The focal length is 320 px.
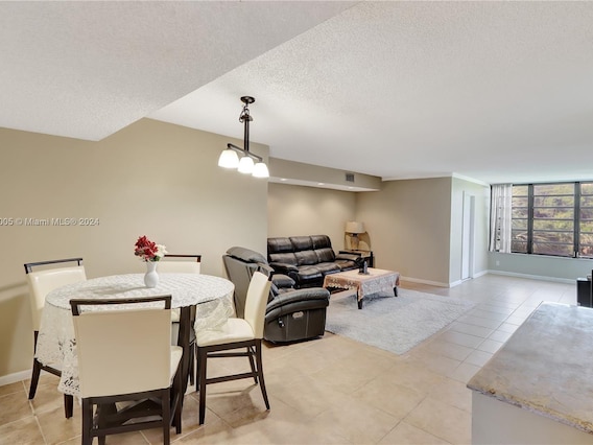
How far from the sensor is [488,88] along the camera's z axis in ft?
7.76

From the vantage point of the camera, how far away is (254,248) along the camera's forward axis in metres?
4.33

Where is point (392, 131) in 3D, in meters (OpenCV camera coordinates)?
(1.09, -1.04, 3.61)

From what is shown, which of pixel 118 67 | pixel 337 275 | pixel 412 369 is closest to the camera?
pixel 118 67

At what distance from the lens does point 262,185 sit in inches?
172

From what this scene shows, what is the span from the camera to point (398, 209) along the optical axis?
298 inches

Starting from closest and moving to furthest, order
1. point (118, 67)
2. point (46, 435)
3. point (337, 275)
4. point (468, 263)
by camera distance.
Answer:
point (118, 67) < point (46, 435) < point (337, 275) < point (468, 263)

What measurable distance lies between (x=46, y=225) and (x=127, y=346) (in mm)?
1859

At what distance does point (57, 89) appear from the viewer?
1859mm

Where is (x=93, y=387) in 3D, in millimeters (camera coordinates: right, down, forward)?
(-1056, 856, 1661)

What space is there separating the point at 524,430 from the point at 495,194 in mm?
8814

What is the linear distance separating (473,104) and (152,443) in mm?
3489

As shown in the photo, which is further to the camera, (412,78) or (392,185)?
(392,185)

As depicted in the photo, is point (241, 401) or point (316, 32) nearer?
point (316, 32)

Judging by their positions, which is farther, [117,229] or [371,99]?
[117,229]

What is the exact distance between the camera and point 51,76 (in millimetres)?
1694

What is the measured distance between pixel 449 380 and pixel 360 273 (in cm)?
275

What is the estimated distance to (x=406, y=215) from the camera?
7.41 metres

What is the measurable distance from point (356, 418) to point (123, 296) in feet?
6.01

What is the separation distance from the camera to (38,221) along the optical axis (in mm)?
2783

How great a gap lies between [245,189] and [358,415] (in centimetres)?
286

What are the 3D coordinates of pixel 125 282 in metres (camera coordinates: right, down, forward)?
(-1.37, 0.48, 2.57)

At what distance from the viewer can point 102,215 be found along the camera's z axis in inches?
121
